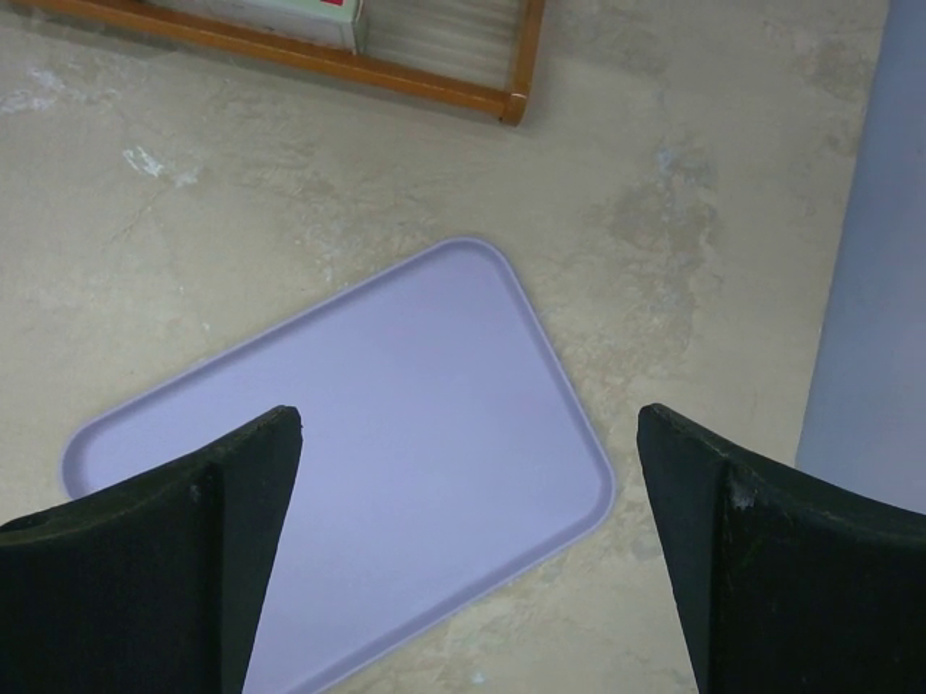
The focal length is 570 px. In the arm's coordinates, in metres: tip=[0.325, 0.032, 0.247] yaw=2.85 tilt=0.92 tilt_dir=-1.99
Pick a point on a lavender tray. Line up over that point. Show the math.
Lavender tray: pixel (455, 469)
Where the gripper would land: (417, 383)
Offset right in the image ≈ 0.025 m
Offset up in the image ≈ -0.058 m
Image right, in the arm's axes = (cos(yaw), sin(yaw)) = (cos(2.85), sin(2.85)) = (-0.958, 0.287)
Image up, in the arm's axes = (-sin(yaw), cos(yaw)) = (-0.287, -0.958)
Move = offset right * image right + offset up * image up = 0.025 * (-0.958, 0.287) + (-0.058) * (-0.287, -0.958) = (-0.007, 0.063) m
Target = tip + move = (0.325, 0.032) + (-0.007, 0.063) = (0.318, 0.095) m
Distance to move = sqrt((-0.007)^2 + 0.063^2) = 0.063 m
Lined up before moving (within 0.02 m)? 0.063 >= 0.02, so no
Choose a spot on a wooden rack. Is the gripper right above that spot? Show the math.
Wooden rack: pixel (223, 36)
Where the gripper would land: (417, 383)
Offset right in the image ≈ -0.115 m
Offset up in the image ≈ 0.205 m
Image right, in the arm's axes = (cos(yaw), sin(yaw)) = (cos(2.85), sin(2.85)) = (-0.958, 0.287)
Image up, in the arm's axes = (-sin(yaw), cos(yaw)) = (-0.287, -0.958)
Move = offset right * image right + offset up * image up = -0.115 * (-0.958, 0.287) + 0.205 * (-0.287, -0.958) = (0.051, -0.229) m
Target = tip + move = (0.325, 0.032) + (0.051, -0.229) = (0.376, -0.197) m
Distance to move = sqrt(0.051^2 + (-0.229)^2) = 0.235 m
Lined up (within 0.02 m)? 0.235 >= 0.02, so no
